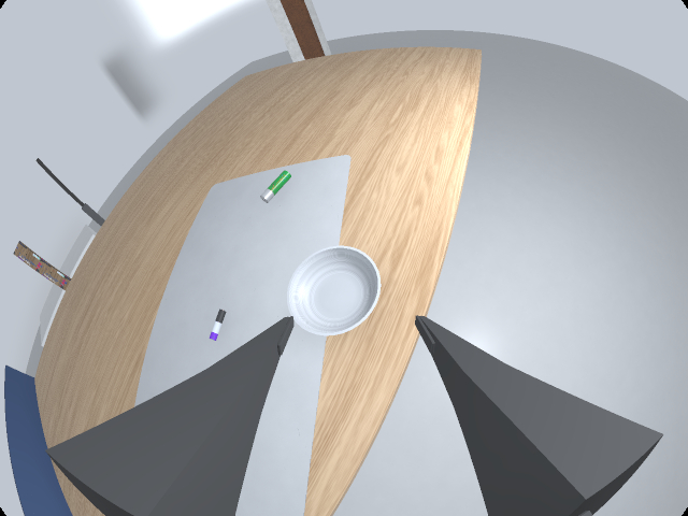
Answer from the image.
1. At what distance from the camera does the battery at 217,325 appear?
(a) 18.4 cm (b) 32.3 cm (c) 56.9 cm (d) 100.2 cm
(b) 32.3 cm
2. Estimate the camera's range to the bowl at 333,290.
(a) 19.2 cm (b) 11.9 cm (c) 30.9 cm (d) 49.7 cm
(c) 30.9 cm
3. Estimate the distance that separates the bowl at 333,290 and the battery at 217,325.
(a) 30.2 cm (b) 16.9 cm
(b) 16.9 cm
